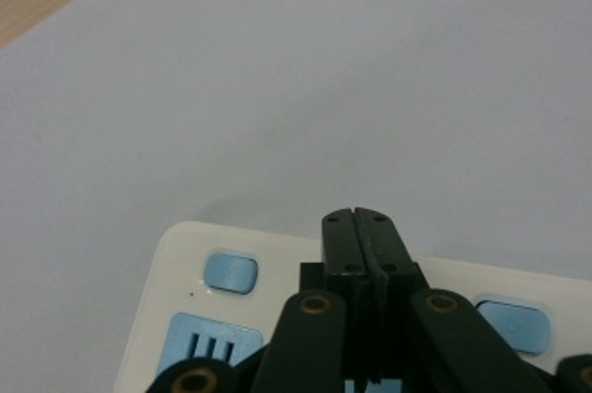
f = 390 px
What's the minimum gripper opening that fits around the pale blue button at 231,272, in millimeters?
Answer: 12 millimeters
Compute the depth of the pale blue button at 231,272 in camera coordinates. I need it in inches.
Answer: 5.0 inches
